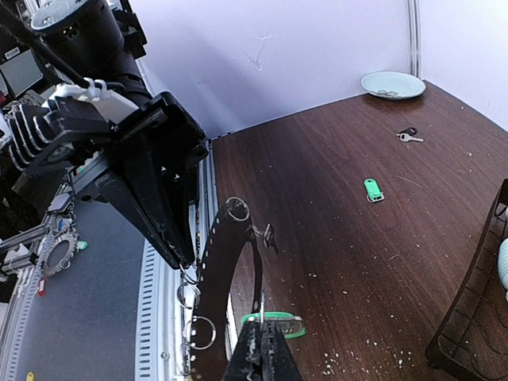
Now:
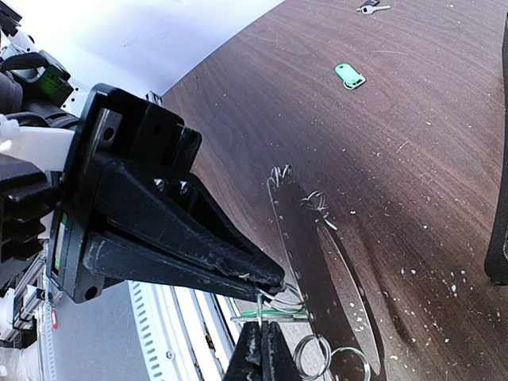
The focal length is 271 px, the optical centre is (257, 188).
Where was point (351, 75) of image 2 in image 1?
[374, 191]
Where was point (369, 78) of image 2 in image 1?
[387, 197]
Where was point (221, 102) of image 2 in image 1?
[266, 172]
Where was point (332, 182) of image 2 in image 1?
[336, 266]
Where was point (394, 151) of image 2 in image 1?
[386, 258]
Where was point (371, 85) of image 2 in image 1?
[386, 203]
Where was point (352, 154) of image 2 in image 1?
[357, 251]
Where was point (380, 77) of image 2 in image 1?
[395, 199]
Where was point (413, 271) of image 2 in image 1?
[375, 343]
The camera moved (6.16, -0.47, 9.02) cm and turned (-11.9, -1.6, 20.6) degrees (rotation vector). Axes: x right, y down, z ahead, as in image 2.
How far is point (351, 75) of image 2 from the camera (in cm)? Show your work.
Same point in image 1: (374, 191)
Lens distortion: too large to triangulate
Estimated depth ≈ 32.8 cm
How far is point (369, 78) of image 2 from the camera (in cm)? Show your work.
Same point in image 1: (387, 197)
Lens distortion: too large to triangulate
Estimated depth ≈ 31.3 cm
